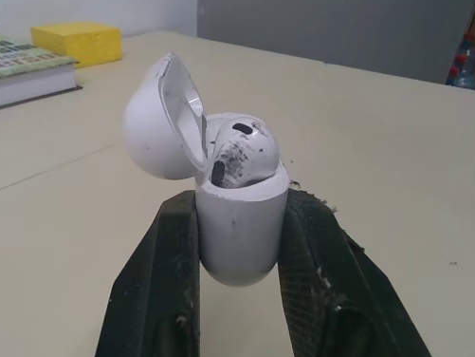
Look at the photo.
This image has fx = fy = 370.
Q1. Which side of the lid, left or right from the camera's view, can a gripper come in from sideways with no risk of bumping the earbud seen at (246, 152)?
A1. left

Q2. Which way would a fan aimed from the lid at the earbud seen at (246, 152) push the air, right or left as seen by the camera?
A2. right

